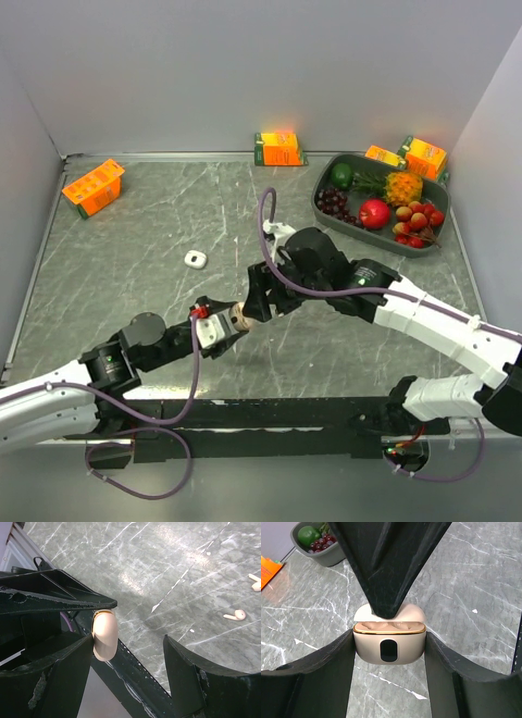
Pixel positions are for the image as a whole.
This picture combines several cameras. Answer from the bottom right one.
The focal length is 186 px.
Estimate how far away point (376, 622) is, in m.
0.13
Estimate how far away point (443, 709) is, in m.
0.09
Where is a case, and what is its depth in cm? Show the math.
Pixel: (389, 646)
Opposite edges: (353, 634), (425, 634)
Size in the image = 425 - 353 = 72 px
True size ~ 5.1 cm
Distance from the camera = focal length * true size / size in the image = 186 * 5.1 / 72 = 13.2 cm
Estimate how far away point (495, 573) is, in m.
0.37
